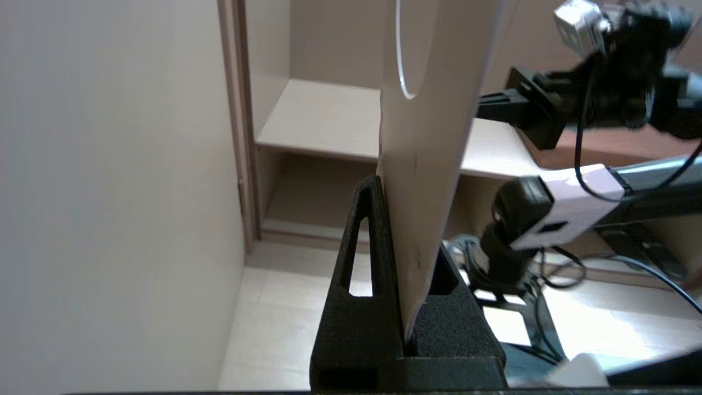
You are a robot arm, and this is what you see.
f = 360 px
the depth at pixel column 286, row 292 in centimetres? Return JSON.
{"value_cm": 108.3}
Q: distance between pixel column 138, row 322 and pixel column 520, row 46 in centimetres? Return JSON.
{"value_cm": 128.5}
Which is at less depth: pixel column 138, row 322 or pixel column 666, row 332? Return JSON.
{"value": "pixel column 138, row 322"}
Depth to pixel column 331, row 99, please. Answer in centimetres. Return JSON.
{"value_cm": 122.8}
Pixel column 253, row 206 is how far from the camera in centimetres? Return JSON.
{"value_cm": 104.3}
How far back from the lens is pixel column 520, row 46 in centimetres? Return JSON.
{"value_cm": 117.1}
